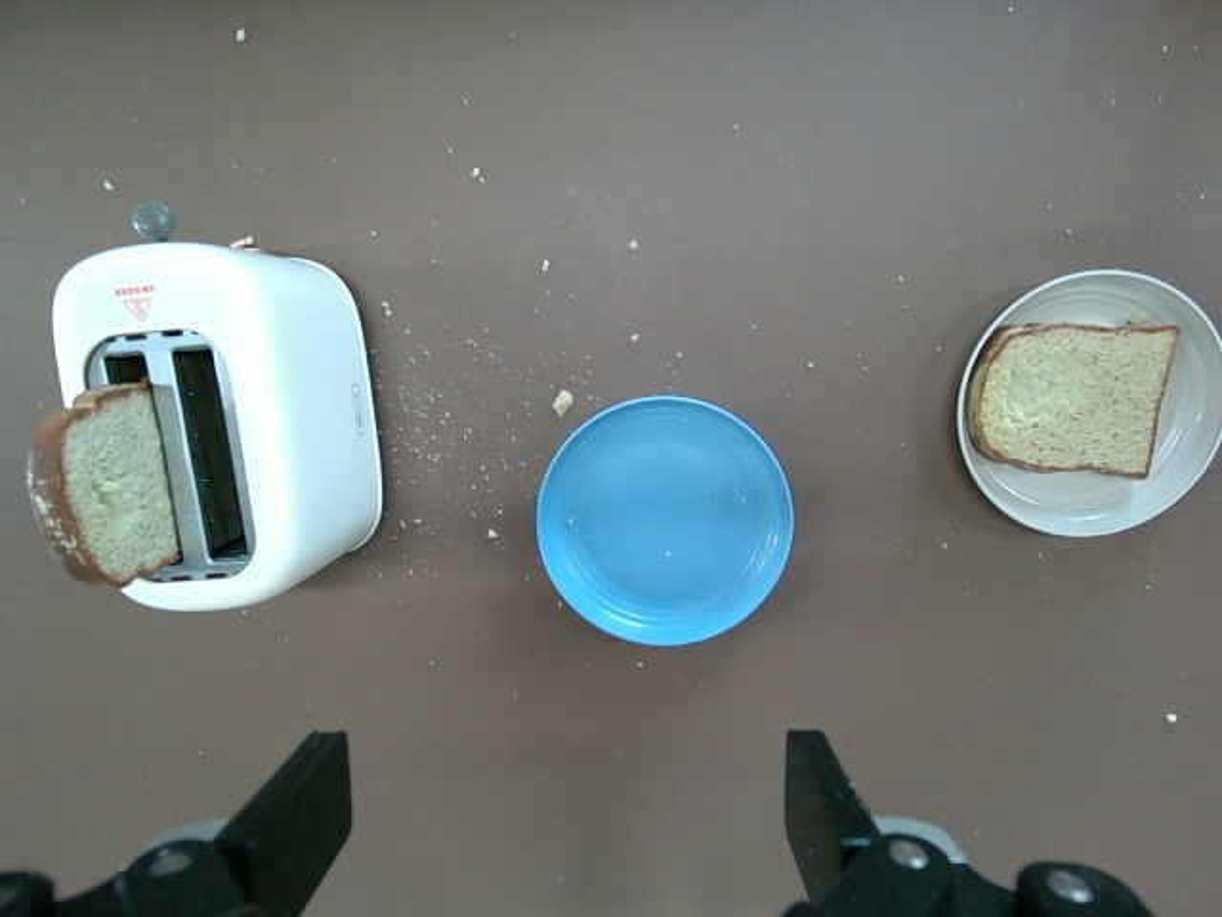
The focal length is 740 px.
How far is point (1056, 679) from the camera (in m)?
0.603
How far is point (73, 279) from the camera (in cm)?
42.2
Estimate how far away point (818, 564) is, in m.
0.596
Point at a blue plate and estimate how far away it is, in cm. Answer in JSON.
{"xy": [663, 518], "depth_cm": 59.1}
